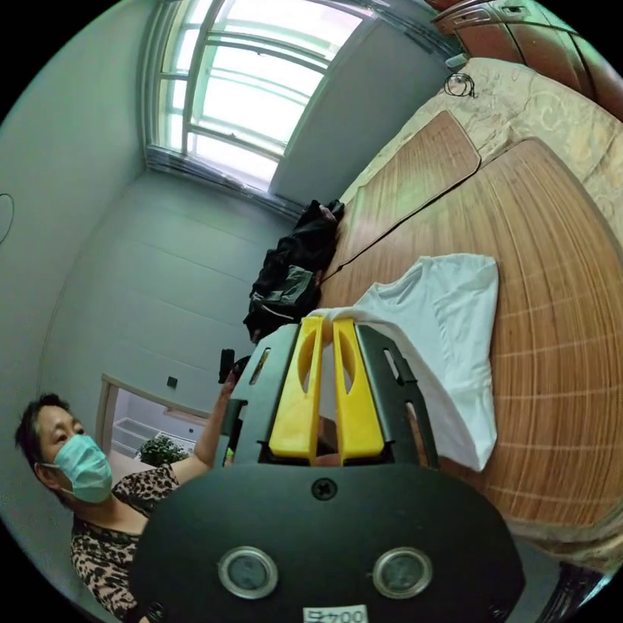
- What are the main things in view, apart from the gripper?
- person, white shirt, dark clothes, bed, mats, window
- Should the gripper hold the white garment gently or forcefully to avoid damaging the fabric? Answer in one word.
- gently
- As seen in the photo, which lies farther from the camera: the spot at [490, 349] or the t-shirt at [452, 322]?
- The t-shirt at [452, 322].
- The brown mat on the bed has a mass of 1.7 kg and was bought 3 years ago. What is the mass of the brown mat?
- 1.7 kg
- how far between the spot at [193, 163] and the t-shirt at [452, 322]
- 146.0 in.
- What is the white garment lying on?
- a brown striped mat
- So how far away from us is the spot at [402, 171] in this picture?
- 35.7 in.
